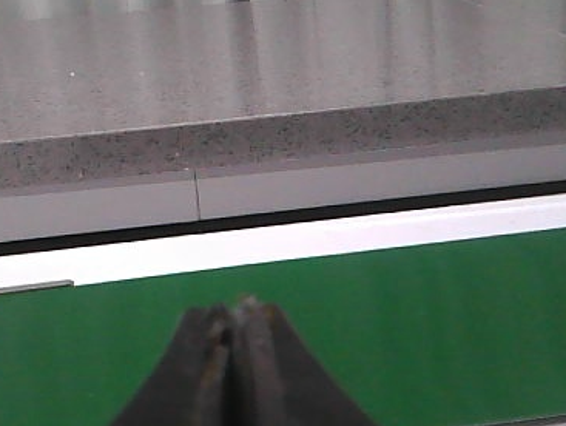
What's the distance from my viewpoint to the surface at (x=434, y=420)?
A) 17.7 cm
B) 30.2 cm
B
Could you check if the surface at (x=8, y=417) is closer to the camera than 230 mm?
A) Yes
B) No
B
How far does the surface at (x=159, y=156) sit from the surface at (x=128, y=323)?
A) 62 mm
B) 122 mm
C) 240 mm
C
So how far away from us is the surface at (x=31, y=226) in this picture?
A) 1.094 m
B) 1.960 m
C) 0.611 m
C
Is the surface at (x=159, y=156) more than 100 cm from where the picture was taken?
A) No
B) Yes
A
